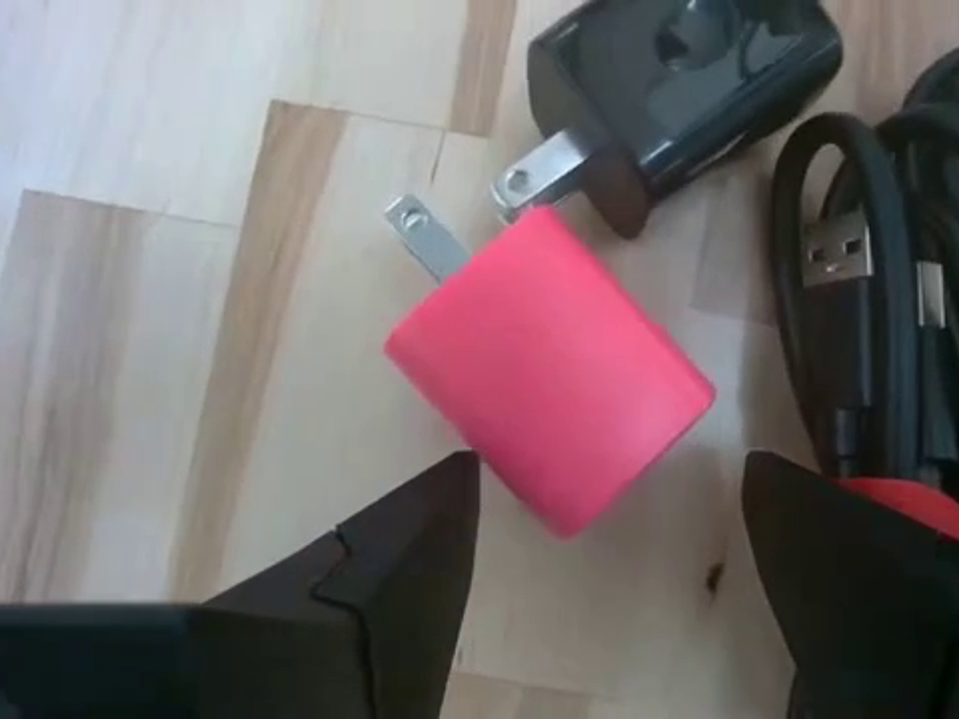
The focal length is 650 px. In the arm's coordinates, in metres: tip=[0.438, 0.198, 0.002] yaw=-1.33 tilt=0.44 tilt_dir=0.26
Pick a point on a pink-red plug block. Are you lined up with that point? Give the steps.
Pink-red plug block: pixel (552, 370)
Spot straight below the gripper: (615, 473)
Offset right in the picture ~ -0.010 m
Offset up in the picture ~ 0.016 m
Picture right, in the arm's axes = (cos(yaw), sin(yaw)) = (cos(-1.33), sin(-1.33)) = (0.238, -0.971)
Picture up, in the arm's axes = (-sin(yaw), cos(yaw)) = (0.971, 0.238)
Move = offset right * picture right + offset up * picture up = -0.010 * (0.238, -0.971) + 0.016 * (0.971, 0.238) = (0.013, 0.014) m
Target = tip + move = (0.438, 0.198) + (0.013, 0.014) = (0.451, 0.212) m
Length of the move = sqrt(0.013**2 + 0.014**2) = 0.019 m
Lined up (within 0.02 m)? 0.019 < 0.02, so yes
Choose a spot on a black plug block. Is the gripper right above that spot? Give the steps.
Black plug block: pixel (682, 80)
Spot straight below the gripper: (615, 473)
Offset right in the picture ~ 0.008 m
Offset up in the picture ~ 0.059 m
Picture right, in the arm's axes = (cos(yaw), sin(yaw)) = (cos(-1.33), sin(-1.33)) = (0.238, -0.971)
Picture up, in the arm's axes = (-sin(yaw), cos(yaw)) = (0.971, 0.238)
Move = offset right * picture right + offset up * picture up = 0.008 * (0.238, -0.971) + 0.059 * (0.971, 0.238) = (0.059, 0.006) m
Target = tip + move = (0.438, 0.198) + (0.059, 0.006) = (0.497, 0.204) m
Length of the move = sqrt(0.059**2 + 0.006**2) = 0.059 m
Lined up (within 0.02 m)? 0.059 >= 0.02, so no
